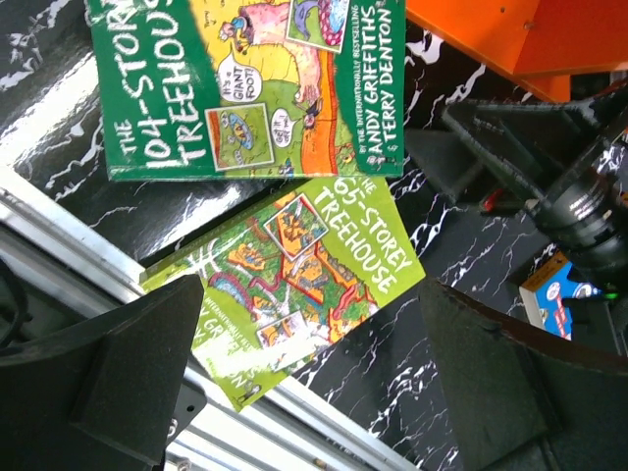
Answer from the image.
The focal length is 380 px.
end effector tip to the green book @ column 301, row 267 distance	0.15 m
